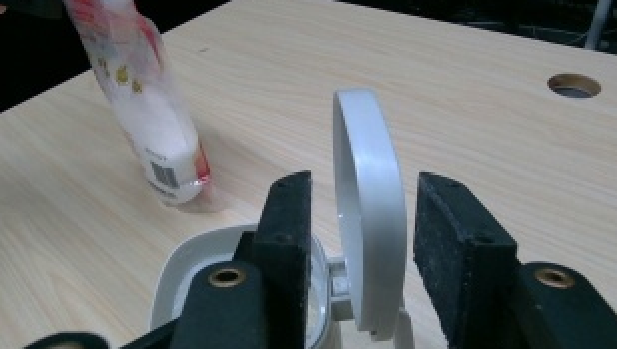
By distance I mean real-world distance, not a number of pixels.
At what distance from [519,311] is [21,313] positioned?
355 mm

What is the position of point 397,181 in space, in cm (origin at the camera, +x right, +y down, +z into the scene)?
(2.4, 0.2, 11.6)

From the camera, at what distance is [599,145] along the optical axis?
0.36 metres

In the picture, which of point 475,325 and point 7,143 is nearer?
point 475,325

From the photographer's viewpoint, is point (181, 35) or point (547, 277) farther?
point (181, 35)

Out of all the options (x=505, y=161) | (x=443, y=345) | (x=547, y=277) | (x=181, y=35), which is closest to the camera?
(x=547, y=277)

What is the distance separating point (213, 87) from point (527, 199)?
0.36m

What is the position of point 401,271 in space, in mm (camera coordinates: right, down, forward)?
(26, 27, 118)

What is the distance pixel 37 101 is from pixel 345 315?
1.792 feet

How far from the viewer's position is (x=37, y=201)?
410 millimetres

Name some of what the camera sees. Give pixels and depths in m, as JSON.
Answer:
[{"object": "upright lid", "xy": [363, 211], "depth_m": 0.116}]

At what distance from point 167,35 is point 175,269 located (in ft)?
1.80

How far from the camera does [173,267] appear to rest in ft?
0.65

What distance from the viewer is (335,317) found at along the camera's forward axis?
17.8 centimetres

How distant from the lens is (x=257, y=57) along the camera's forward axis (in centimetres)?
56.8

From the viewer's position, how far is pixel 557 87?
0.45 metres

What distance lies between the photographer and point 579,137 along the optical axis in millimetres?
376

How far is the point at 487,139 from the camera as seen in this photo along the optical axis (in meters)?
0.39
